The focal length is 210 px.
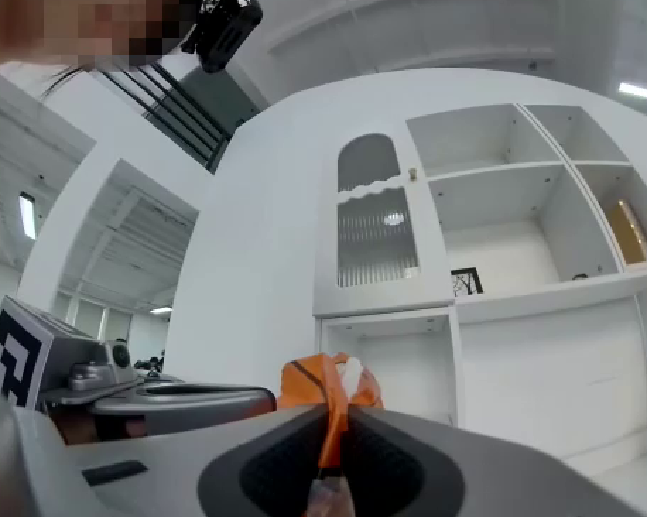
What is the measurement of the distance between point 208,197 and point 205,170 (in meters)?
0.321

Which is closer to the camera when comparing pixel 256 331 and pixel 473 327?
pixel 473 327

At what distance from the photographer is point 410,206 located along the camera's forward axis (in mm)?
465

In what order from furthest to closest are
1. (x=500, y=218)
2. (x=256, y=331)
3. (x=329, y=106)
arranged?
(x=329, y=106) → (x=256, y=331) → (x=500, y=218)

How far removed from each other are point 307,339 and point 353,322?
329mm

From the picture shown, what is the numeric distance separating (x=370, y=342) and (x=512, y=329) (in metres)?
0.408

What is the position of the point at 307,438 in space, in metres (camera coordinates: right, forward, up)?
(-0.009, 0.078, -0.083)

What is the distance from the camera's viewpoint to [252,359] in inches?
30.22

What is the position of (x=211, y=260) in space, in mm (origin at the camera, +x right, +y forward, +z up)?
(-684, 1242, 1)

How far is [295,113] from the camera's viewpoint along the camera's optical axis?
67.98 inches

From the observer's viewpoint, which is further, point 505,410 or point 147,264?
point 147,264

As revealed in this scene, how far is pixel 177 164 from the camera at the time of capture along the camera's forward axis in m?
1.594

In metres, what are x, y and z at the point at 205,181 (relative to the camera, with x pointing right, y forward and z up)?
(-1.063, 1.815, 0.717)

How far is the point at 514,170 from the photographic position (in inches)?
15.86

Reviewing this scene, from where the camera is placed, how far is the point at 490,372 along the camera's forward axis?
40.8 cm

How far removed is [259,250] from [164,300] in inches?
160.46

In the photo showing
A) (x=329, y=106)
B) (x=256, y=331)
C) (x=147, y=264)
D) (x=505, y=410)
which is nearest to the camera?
(x=505, y=410)

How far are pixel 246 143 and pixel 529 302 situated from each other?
230.1cm

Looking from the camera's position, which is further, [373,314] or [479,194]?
[479,194]

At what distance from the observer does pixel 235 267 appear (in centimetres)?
108.1

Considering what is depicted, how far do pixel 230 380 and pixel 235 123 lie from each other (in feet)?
9.404

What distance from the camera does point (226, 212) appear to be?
1.414 meters

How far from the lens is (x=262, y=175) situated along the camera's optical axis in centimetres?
140.4
